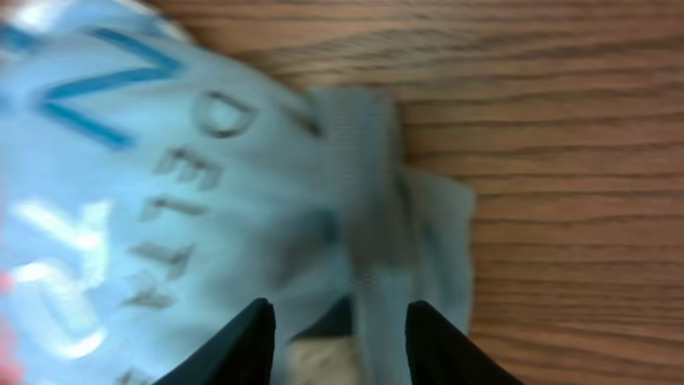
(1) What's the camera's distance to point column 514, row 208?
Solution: 0.144 m.
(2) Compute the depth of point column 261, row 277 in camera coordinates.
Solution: 0.105 m.
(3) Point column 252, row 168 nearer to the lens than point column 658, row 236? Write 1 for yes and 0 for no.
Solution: 1
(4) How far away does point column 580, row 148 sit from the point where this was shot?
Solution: 0.136 m.
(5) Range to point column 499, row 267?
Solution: 0.150 m.
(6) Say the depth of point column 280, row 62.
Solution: 0.141 m.
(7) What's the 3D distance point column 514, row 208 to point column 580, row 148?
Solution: 0.034 m.
